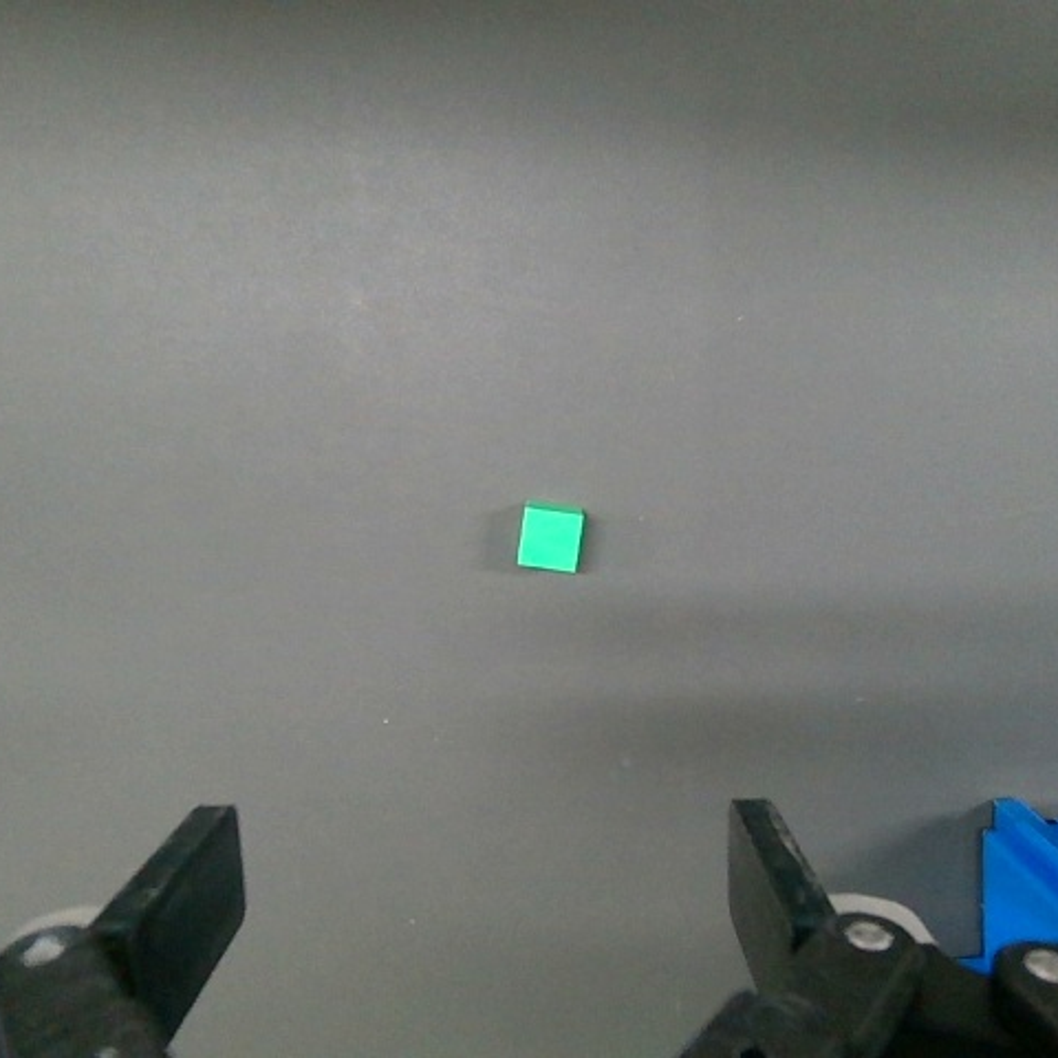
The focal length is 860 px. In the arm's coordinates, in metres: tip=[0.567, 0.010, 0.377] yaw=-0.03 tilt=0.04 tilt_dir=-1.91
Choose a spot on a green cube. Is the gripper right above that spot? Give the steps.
Green cube: pixel (552, 530)
Spot straight below the gripper: (533, 567)
Error right in the image: about 0.012 m
Error up in the image: about 0.023 m
Image right, in the arm's axes = (cos(yaw), sin(yaw)) = (cos(-0.03), sin(-0.03)) = (1.000, -0.030)
Image up, in the arm's axes = (-sin(yaw), cos(yaw)) = (0.030, 1.000)
Move = error right * image right + error up * image up = 0.012 * (1.000, -0.030) + 0.023 * (0.030, 1.000) = (0.013, 0.023) m
New position = tip + move = (0.567, 0.010) + (0.013, 0.023) = (0.580, 0.033) m
Length of the move = sqrt(0.013^2 + 0.023^2) = 0.026 m
Lined up (within 0.02 m)? 0.026 >= 0.02, so no
